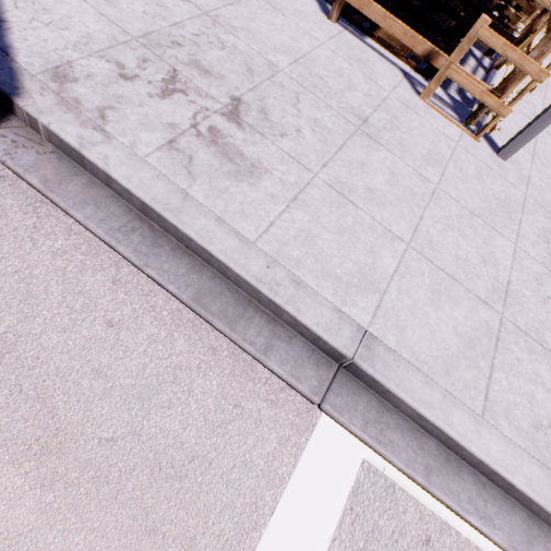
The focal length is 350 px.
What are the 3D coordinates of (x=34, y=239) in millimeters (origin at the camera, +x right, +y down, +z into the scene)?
(-1891, -284, 2714)

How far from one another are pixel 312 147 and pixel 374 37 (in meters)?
3.35

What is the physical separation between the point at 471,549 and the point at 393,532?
28.1 inches

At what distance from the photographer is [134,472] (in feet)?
7.39

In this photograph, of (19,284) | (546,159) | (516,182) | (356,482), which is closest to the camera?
(19,284)

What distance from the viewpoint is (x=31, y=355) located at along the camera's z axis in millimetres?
2351

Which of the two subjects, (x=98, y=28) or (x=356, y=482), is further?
(x=98, y=28)

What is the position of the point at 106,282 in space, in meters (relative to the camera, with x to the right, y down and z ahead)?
(-1.34, 0.05, 2.75)

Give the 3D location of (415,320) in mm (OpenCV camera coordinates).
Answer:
(1317, 421, 3314)

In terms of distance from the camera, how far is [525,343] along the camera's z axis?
3688 millimetres

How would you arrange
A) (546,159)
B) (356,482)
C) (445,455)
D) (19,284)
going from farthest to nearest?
1. (546,159)
2. (445,455)
3. (356,482)
4. (19,284)

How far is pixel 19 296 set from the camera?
2492 mm

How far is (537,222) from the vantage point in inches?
194

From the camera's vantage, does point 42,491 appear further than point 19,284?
No

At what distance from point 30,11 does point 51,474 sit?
4238 mm

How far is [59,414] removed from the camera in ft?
7.40

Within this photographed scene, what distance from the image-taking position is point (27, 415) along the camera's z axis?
2.20 meters

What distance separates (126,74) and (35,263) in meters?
2.16

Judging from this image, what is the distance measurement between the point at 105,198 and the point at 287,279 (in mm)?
1733

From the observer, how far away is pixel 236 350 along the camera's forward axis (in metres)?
2.86

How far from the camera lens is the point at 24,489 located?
203 centimetres

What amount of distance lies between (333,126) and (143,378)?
3577mm
